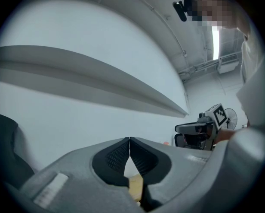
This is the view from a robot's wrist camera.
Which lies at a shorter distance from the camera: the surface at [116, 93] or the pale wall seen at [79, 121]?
The pale wall seen at [79, 121]
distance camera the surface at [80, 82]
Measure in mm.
310 millimetres
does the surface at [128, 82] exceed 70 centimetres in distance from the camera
No
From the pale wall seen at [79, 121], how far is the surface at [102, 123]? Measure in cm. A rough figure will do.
13 centimetres
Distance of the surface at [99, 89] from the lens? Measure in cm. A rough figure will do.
39 centimetres
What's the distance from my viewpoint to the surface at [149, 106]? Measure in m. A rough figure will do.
0.68 metres
